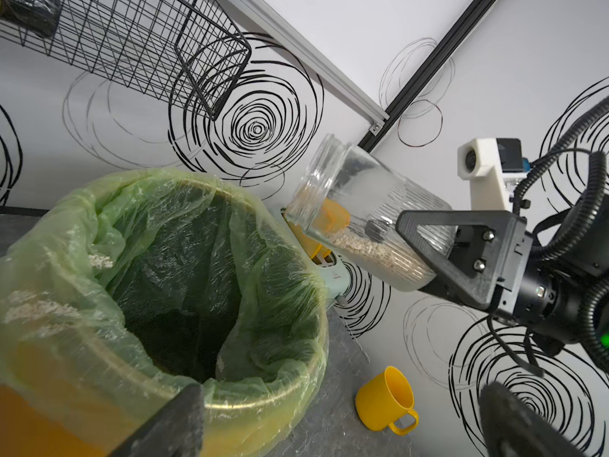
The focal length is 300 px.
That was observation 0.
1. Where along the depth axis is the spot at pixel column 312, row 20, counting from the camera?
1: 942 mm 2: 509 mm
2: 509 mm
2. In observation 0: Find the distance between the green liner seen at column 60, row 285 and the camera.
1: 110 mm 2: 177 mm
2: 177 mm
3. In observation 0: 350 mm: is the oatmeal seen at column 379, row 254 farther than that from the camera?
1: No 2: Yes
1: No
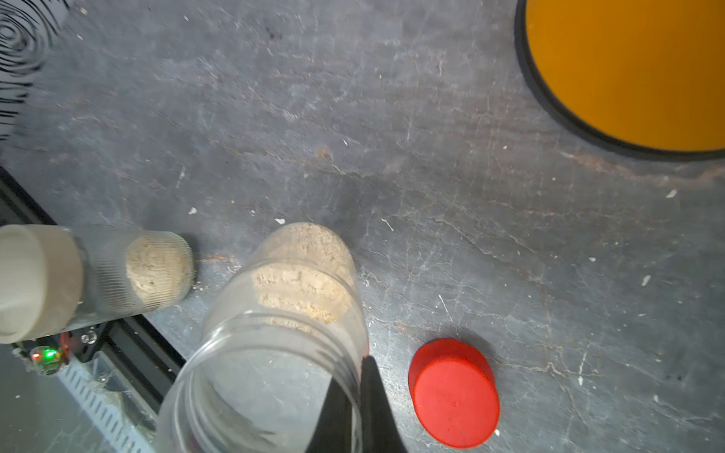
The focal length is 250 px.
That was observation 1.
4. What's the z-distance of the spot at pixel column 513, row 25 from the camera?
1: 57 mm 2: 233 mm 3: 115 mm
2: 233 mm
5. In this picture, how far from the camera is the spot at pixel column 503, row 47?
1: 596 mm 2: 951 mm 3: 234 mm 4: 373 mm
3: 234 mm
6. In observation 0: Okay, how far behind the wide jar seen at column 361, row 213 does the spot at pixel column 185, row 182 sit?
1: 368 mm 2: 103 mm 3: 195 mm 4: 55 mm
2: 103 mm
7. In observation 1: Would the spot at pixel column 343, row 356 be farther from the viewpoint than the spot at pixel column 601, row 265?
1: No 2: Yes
1: No
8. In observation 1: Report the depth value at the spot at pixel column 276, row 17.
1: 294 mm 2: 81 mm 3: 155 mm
1: 294 mm
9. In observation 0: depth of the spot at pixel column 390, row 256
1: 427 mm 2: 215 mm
2: 215 mm
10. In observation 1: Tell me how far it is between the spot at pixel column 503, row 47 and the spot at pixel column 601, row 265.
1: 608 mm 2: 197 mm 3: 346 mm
2: 197 mm
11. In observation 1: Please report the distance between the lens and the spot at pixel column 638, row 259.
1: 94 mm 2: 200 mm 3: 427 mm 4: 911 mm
2: 200 mm
